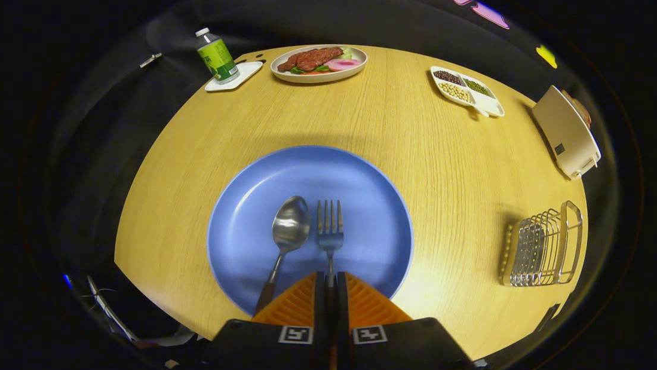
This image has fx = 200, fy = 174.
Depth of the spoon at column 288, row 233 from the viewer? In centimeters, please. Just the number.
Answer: 18.9
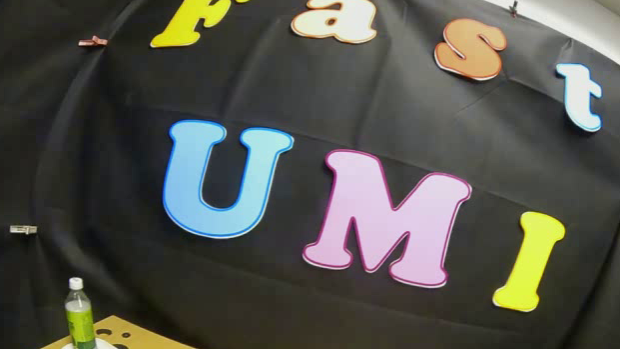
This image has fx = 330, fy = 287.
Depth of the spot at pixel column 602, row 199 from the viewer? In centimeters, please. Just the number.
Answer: 73.1
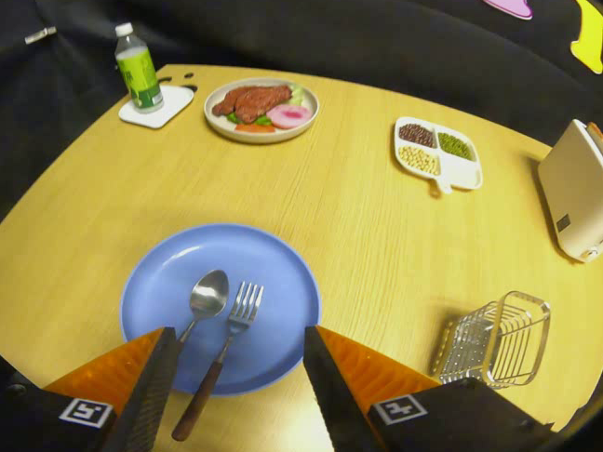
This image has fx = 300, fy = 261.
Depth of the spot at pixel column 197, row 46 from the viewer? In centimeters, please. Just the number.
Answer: 65.3
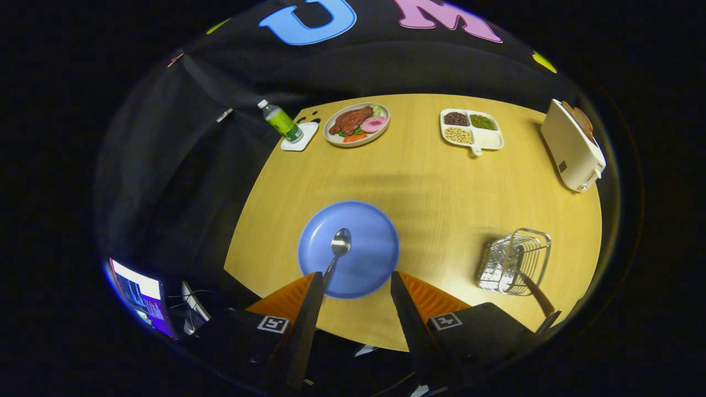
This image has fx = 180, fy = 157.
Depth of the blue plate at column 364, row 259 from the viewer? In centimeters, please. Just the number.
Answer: 32.2
